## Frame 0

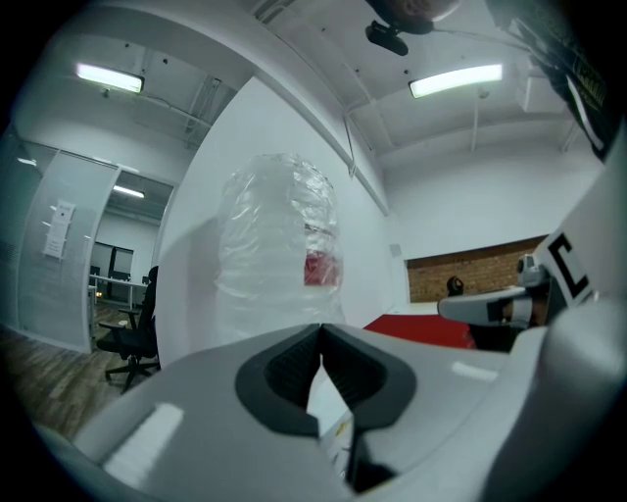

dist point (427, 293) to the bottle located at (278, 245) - 7.6 feet
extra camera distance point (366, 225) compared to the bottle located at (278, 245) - 3.4 feet
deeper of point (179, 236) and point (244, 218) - point (179, 236)
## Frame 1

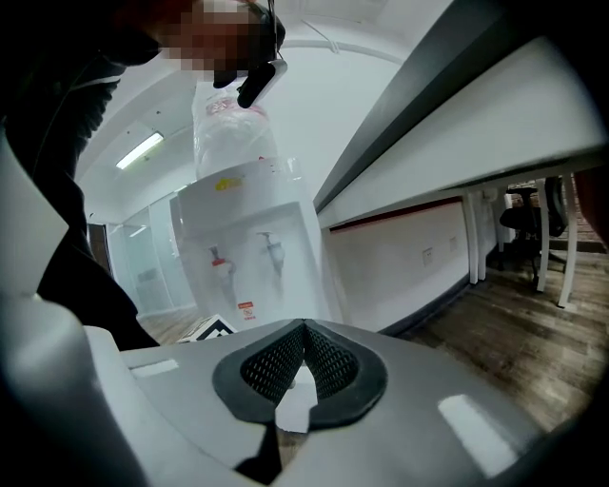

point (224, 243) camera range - 0.8 feet
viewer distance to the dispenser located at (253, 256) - 0.9 feet
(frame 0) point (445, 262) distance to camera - 5.5 feet
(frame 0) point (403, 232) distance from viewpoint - 6.3 feet
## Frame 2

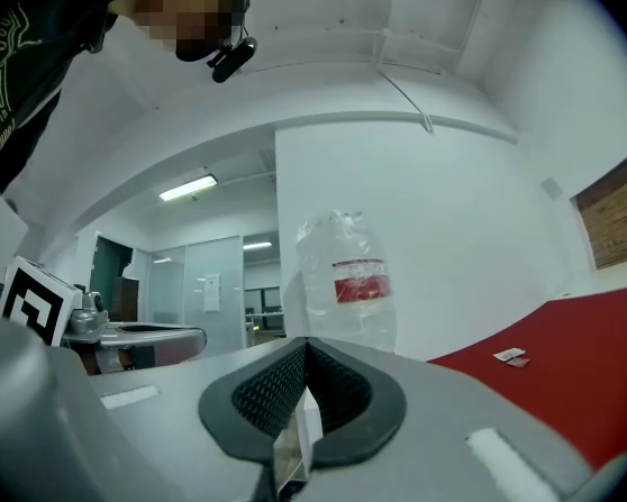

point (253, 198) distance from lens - 9.3 feet
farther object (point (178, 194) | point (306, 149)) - point (178, 194)
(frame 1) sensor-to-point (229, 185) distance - 0.8 feet
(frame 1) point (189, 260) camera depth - 0.8 feet
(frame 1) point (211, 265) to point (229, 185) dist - 0.5 feet
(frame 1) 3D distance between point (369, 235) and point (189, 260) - 2.1 feet
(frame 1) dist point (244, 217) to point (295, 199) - 0.3 feet
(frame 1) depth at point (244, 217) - 0.8 feet
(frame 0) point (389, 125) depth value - 4.9 feet
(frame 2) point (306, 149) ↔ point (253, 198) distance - 7.4 feet
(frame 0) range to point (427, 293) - 5.7 feet
